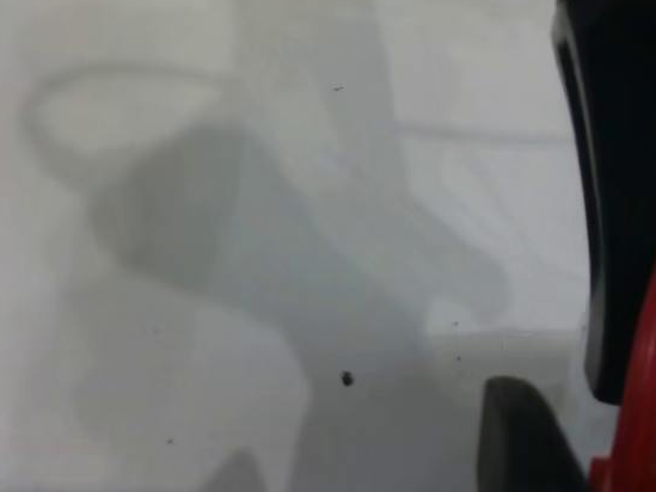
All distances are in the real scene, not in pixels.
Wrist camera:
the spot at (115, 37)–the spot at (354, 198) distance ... 10 centimeters
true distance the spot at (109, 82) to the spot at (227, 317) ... 9 centimeters
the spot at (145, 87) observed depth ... 26 centimeters
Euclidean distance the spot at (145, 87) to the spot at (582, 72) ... 17 centimeters
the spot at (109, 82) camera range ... 26 centimeters
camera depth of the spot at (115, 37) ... 26 centimeters
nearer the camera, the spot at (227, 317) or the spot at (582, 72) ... the spot at (582, 72)
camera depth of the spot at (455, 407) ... 26 centimeters
